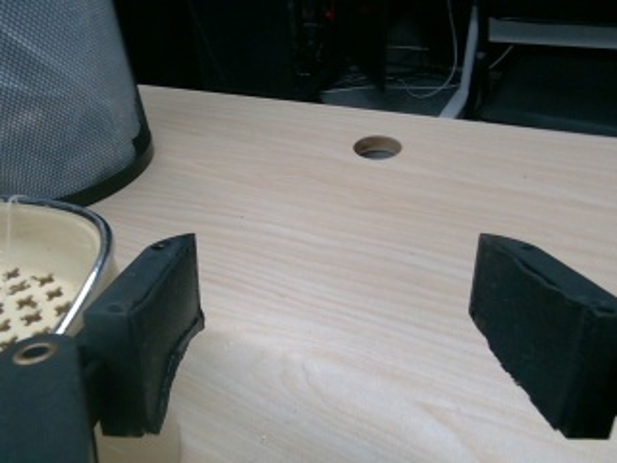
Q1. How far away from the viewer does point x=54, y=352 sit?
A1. 0.061 m

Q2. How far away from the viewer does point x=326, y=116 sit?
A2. 0.507 m

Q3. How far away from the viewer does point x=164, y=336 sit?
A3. 0.077 m

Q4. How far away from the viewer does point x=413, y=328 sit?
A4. 0.268 m

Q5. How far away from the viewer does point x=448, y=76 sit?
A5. 2.084 m

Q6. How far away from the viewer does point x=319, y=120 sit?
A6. 0.503 m

